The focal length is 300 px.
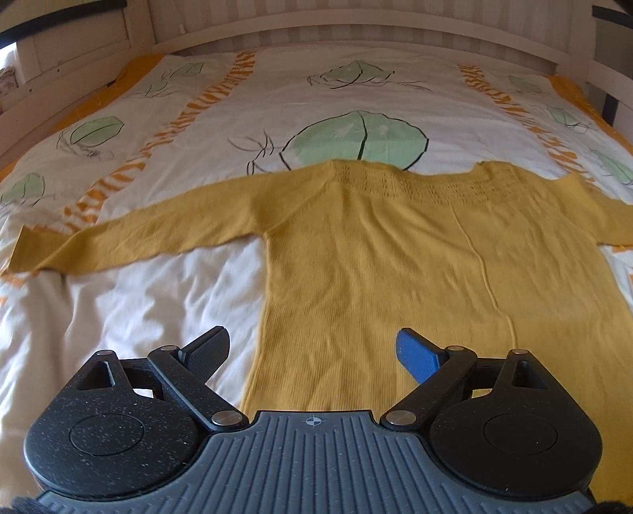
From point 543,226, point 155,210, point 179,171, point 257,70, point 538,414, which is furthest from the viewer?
point 257,70

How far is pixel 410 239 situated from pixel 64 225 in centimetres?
49.3

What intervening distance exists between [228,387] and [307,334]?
72 millimetres

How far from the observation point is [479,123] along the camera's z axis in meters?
0.472

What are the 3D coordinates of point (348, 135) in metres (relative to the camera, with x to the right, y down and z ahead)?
(0.060, -0.221, 0.469)

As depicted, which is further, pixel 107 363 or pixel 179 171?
pixel 179 171

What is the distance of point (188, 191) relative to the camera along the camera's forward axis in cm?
37.7

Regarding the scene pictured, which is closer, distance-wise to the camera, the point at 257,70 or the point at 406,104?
the point at 406,104

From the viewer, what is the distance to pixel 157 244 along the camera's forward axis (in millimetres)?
303

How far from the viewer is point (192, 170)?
424 mm

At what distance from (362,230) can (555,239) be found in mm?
233

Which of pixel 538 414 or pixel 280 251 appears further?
pixel 280 251

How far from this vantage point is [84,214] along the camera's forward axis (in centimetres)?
36.3

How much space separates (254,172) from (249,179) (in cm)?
2.9

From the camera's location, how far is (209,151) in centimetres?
46.6

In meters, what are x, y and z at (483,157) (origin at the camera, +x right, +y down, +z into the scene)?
(0.263, -0.166, 0.379)

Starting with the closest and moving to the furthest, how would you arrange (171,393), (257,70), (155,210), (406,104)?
(171,393) < (155,210) < (406,104) < (257,70)

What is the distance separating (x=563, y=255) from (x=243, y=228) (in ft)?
1.171

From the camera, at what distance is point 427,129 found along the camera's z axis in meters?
0.465

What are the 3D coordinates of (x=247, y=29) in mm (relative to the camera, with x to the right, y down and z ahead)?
(-262, -943, 880)

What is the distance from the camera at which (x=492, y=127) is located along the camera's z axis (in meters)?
0.460

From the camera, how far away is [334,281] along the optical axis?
255mm

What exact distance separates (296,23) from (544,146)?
0.975m
